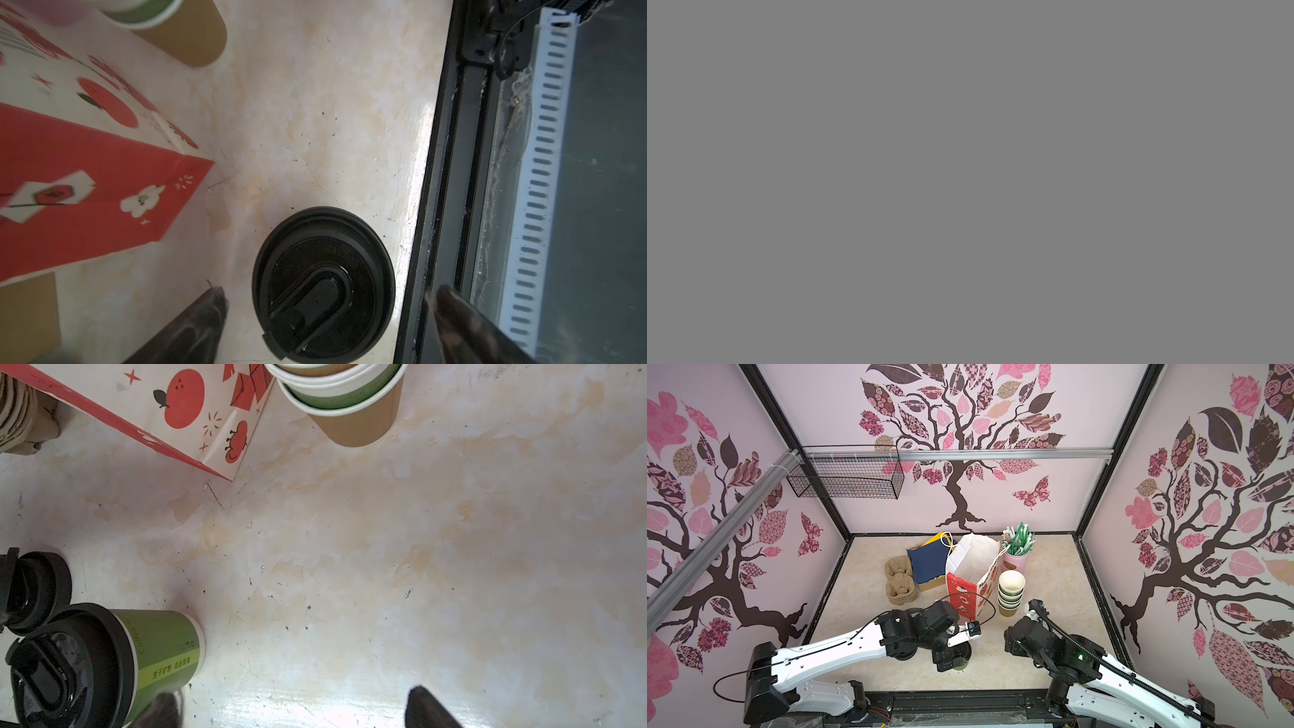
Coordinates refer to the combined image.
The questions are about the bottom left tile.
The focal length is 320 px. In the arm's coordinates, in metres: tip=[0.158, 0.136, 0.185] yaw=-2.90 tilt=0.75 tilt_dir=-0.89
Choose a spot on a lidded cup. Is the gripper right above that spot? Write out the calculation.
Lidded cup: pixel (120, 677)
Spot straight below the gripper: (370, 633)
Offset right in the image ≈ -0.140 m
Offset up in the image ≈ -0.018 m
Image right, in the arm's axes = (cos(yaw), sin(yaw)) = (cos(-2.90), sin(-2.90)) = (-0.971, -0.239)
Image up, in the arm's axes = (-sin(yaw), cos(yaw)) = (0.239, -0.971)
Move = offset right × image right + offset up × image up = -0.140 × (-0.971, -0.239) + (-0.018) × (0.239, -0.971) = (0.132, 0.051) m
Goal = tip + move = (0.158, 0.136) + (0.132, 0.051) = (0.290, 0.187) m
Length of the move = √(0.132² + 0.051²) = 0.142 m
Lined up (within 0.02 m)? 0.142 ≥ 0.02, so no
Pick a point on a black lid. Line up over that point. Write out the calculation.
Black lid: pixel (36, 592)
Spot straight below the gripper: (370, 633)
Offset right in the image ≈ -0.347 m
Offset up in the image ≈ 0.032 m
Image right, in the arm's axes = (cos(yaw), sin(yaw)) = (cos(-2.90), sin(-2.90)) = (-0.971, -0.239)
Image up, in the arm's axes = (-sin(yaw), cos(yaw)) = (0.239, -0.971)
Move = offset right × image right + offset up × image up = -0.347 × (-0.971, -0.239) + 0.032 × (0.239, -0.971) = (0.345, 0.052) m
Goal = tip + move = (0.158, 0.136) + (0.345, 0.052) = (0.503, 0.188) m
Length of the move = √(0.345² + 0.052²) = 0.349 m
Lined up before moving (within 0.02 m)? 0.349 ≥ 0.02, so no
